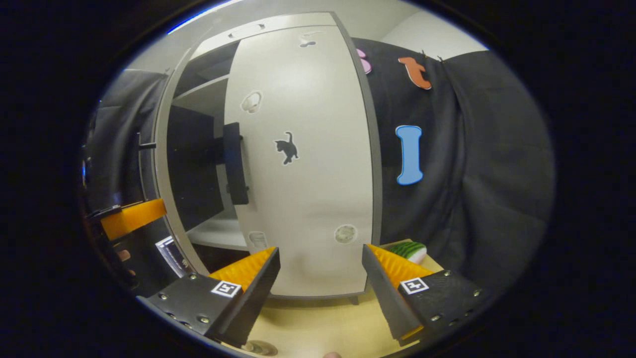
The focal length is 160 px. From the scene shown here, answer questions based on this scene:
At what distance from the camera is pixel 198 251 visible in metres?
0.36

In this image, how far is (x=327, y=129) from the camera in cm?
24.0

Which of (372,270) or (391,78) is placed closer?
(372,270)

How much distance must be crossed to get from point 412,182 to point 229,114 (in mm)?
731

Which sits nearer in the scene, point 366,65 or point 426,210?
point 366,65

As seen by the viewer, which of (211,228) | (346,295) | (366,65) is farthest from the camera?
(366,65)

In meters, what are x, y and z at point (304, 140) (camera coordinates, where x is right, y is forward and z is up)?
(-0.022, 0.244, 0.076)

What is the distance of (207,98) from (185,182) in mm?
306

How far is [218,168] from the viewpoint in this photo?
547 mm

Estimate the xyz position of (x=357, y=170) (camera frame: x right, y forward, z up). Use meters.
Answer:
(0.064, 0.251, 0.024)

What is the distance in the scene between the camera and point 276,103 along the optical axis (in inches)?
9.11

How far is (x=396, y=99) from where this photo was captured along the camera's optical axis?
1.847ft

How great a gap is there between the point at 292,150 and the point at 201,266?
51.2 cm

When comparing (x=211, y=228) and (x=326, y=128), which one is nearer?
(x=326, y=128)

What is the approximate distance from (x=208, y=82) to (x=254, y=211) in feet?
1.31

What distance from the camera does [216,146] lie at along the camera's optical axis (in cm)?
53.3

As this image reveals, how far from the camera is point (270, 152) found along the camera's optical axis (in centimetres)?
24.7

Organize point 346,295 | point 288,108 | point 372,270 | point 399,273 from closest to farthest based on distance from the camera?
point 399,273 < point 372,270 < point 288,108 < point 346,295

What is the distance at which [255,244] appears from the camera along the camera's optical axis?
11.02 inches

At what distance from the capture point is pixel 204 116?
1.466ft

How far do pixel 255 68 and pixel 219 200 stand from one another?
0.55 m

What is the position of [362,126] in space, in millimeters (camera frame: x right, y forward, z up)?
(73, 238, 105)

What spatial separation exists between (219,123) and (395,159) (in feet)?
2.52
